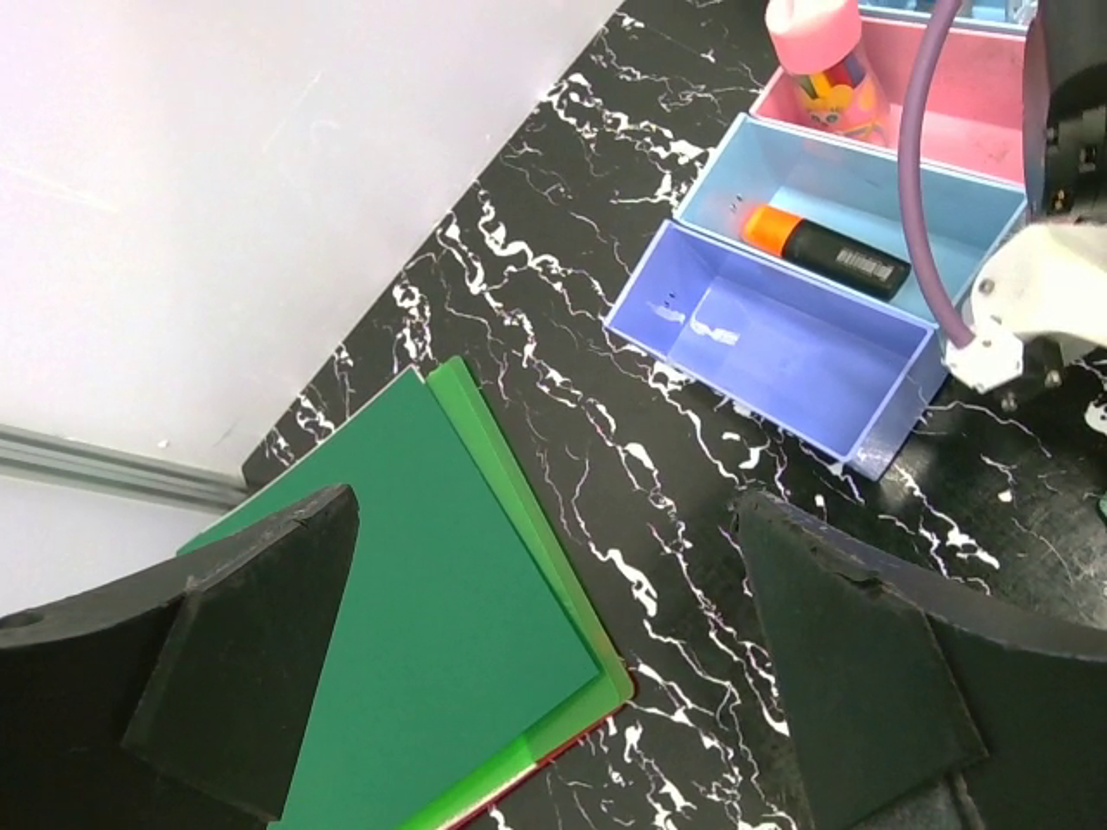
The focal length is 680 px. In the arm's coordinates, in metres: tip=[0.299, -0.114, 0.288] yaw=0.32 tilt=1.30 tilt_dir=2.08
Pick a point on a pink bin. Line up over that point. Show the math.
Pink bin: at (974, 113)
Spot straight below the gripper: (834, 614)
Gap right in the image ~ 0.119 m
Gap up in the image ~ 0.273 m
Image right, in the arm's axes = (cos(yaw), sin(yaw)) = (cos(0.32), sin(0.32)) = (0.949, 0.315)
Image up, in the arm's axes = (-sin(yaw), cos(yaw)) = (-0.315, 0.949)
Move = gap right * image right + gap up * image up = 0.119 * (0.949, 0.315) + 0.273 * (-0.315, 0.949) = (0.027, 0.297) m
Target = tip + move = (0.299, -0.114) + (0.027, 0.297) = (0.326, 0.183) m
Length of the move = sqrt(0.027**2 + 0.297**2) = 0.298 m
Lined up before moving (within 0.02 m)? 0.298 >= 0.02, so no
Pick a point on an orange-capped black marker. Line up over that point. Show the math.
Orange-capped black marker: at (774, 232)
Spot straight below the gripper: (834, 614)
Gap right in the image ~ 0.000 m
Gap up in the image ~ 0.233 m
Image right, in the arm's axes = (cos(yaw), sin(yaw)) = (cos(0.32), sin(0.32)) = (0.949, 0.315)
Image up, in the arm's axes = (-sin(yaw), cos(yaw)) = (-0.315, 0.949)
Move = gap right * image right + gap up * image up = 0.000 * (0.949, 0.315) + 0.233 * (-0.315, 0.949) = (-0.073, 0.221) m
Target = tip + move = (0.299, -0.114) + (-0.073, 0.221) = (0.226, 0.107) m
Length of the move = sqrt((-0.073)**2 + 0.221**2) = 0.233 m
Lined up before moving (within 0.02 m)? 0.233 >= 0.02, so no
